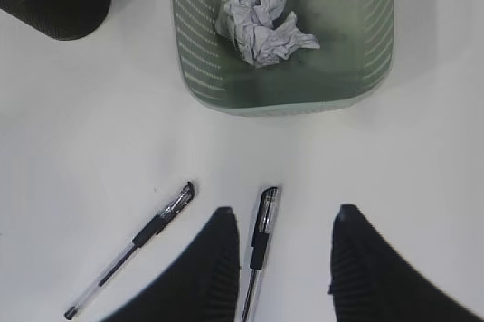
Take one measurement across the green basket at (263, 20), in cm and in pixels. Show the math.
Actual size ≈ 15.4 cm
Edges: (175, 20), (393, 20)
Size in the image = 393 − 175 = 218 px
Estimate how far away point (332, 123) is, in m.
0.383
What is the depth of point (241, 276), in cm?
37.3
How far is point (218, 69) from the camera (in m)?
0.380
